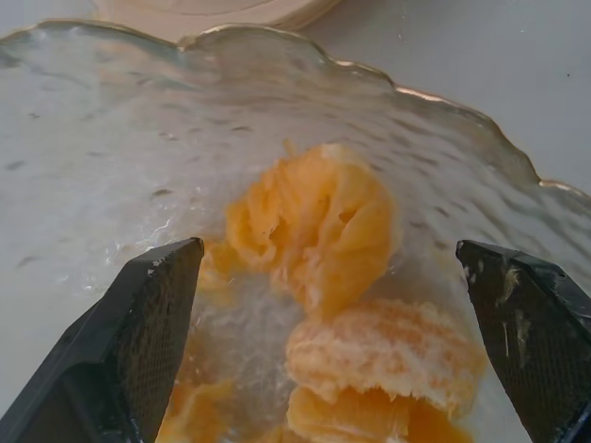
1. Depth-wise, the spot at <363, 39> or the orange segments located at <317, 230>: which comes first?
orange segments located at <317, 230>
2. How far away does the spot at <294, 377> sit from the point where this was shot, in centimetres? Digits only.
11.4
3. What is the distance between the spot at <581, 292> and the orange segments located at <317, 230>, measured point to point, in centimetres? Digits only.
6.1
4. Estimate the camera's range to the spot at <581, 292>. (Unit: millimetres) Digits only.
67
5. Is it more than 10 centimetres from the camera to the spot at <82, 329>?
No.
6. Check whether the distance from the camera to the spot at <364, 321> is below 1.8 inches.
No.
